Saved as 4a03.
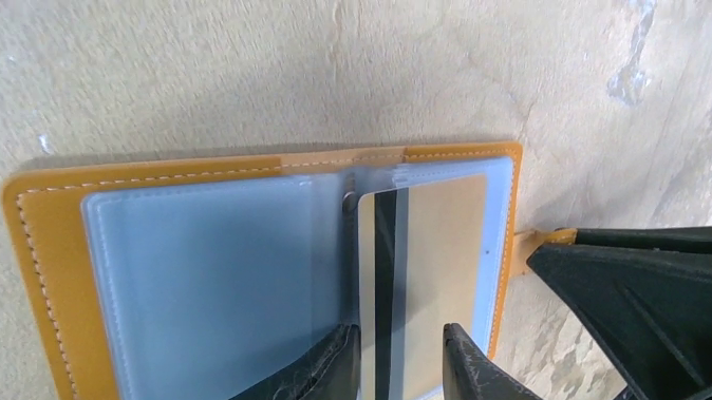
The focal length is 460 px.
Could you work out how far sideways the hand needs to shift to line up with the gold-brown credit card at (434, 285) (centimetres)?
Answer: right: 1.2 centimeters
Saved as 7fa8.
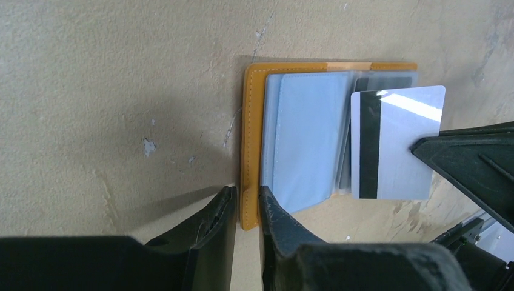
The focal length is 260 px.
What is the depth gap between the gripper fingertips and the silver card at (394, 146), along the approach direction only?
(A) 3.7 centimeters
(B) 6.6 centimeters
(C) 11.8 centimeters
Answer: A
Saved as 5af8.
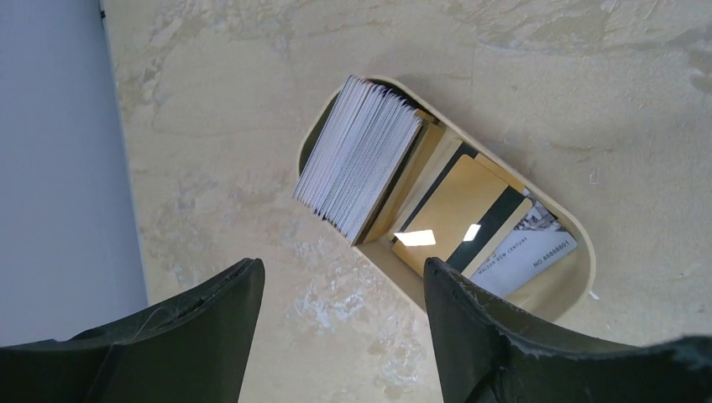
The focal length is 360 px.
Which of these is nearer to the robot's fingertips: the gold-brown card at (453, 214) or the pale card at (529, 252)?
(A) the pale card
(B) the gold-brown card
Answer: B
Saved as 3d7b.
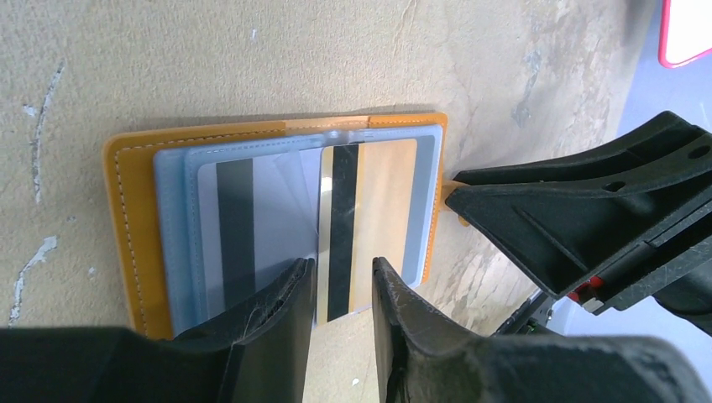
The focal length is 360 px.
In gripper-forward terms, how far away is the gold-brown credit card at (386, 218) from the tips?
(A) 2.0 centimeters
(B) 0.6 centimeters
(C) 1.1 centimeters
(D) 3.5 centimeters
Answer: D
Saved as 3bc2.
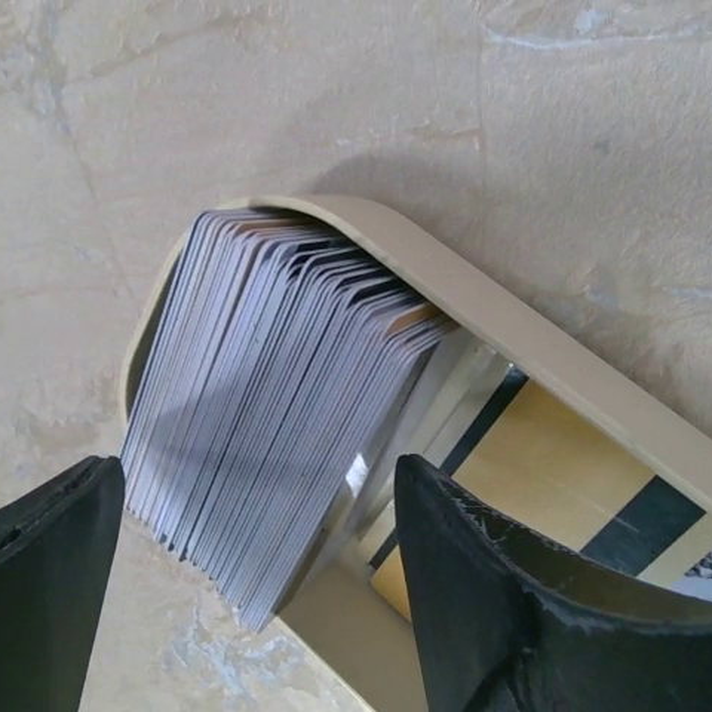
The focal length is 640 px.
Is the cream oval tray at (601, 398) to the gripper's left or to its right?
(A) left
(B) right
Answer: B
